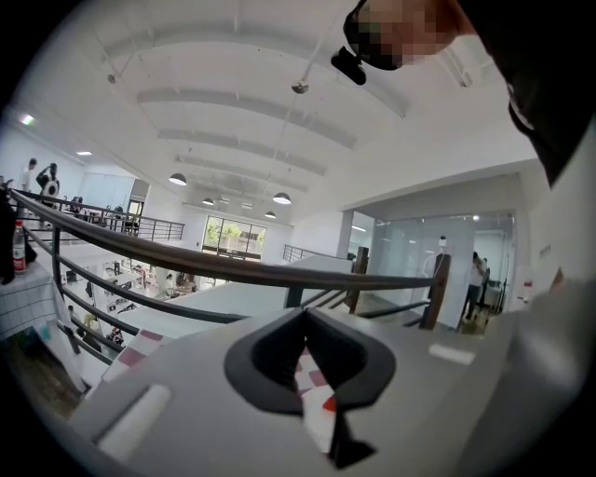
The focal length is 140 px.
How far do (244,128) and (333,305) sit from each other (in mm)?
4398

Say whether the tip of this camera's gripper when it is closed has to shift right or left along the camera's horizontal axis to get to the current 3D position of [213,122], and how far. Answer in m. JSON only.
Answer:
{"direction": "left", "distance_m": 2.143}

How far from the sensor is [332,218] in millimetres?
3791

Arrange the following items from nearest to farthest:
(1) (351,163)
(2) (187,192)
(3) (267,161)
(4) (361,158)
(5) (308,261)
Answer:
(5) (308,261)
(4) (361,158)
(1) (351,163)
(3) (267,161)
(2) (187,192)

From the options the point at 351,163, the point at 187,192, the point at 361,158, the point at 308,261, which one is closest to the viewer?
the point at 308,261

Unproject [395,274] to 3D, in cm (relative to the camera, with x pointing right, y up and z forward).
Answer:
(271.1, -103.0, 358.0)

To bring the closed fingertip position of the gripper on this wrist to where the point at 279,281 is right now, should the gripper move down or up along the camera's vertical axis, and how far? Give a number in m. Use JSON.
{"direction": "down", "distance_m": 0.107}

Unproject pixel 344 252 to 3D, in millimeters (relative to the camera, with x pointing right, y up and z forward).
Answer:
(1116, -371, 3596)

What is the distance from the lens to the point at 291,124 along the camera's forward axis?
102.20 inches

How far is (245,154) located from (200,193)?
9.010ft

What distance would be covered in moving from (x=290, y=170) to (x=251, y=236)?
2.723 m

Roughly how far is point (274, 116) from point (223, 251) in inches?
176.74

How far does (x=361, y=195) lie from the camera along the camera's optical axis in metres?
2.637

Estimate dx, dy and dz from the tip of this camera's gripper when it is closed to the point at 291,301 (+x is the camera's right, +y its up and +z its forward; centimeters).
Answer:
(-4.7, -20.1, 43.4)

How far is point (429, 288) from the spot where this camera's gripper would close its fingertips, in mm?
1620

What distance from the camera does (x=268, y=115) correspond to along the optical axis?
88.65 inches

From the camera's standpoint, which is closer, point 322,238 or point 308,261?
point 308,261

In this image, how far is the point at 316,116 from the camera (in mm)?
2384

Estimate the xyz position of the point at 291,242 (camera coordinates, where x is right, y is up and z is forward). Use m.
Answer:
(-0.372, -0.151, 5.457)

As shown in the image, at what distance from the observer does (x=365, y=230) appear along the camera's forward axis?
4.139 m

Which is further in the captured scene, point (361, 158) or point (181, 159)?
point (181, 159)

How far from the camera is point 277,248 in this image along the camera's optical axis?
5.268 metres

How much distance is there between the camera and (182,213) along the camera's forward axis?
4.398m

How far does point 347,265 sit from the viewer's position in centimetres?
244.4

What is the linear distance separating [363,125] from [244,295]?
3.742 m

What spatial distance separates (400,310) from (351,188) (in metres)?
2.718

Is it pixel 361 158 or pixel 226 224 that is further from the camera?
pixel 226 224
